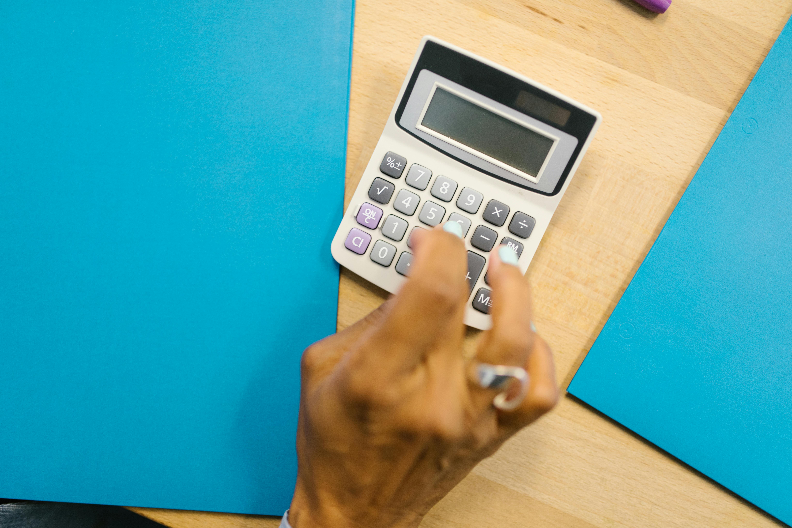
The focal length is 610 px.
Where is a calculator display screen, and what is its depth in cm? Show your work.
Position in the image: (487, 131)
Opposite edges: (427, 106), (544, 158)
Apparent size = √((544 - 427)² + (158 - 106)²) = 128 px
Physical size ≈ 6.6 cm
Depth = focal length × physical size / apparent size = 610 × 6.6 / 128 = 31.5 cm
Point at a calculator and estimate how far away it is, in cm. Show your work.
Position in the image: (463, 169)
Opposite edges: (359, 274), (544, 86)
Apparent size = √((544 - 359)² + (274 - 86)²) = 264 px
Physical size ≈ 13.7 cm
Depth = focal length × physical size / apparent size = 610 × 13.7 / 264 = 31.7 cm
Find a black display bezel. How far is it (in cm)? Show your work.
Position in the image: (496, 92)
Opposite edges: (417, 62), (584, 143)
Apparent size = √((584 - 417)² + (143 - 62)²) = 186 px
Physical size ≈ 9.3 cm
Depth = focal length × physical size / apparent size = 610 × 9.3 / 186 = 30.5 cm
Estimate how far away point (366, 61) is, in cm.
33.3
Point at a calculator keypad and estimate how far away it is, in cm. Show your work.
Position in the image: (431, 220)
Opposite edges: (360, 206), (523, 247)
Apparent size = √((523 - 360)² + (247 - 206)²) = 168 px
Physical size ≈ 8.7 cm
Depth = focal length × physical size / apparent size = 610 × 8.7 / 168 = 31.6 cm
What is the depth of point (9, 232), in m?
0.333
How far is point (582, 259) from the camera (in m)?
0.332
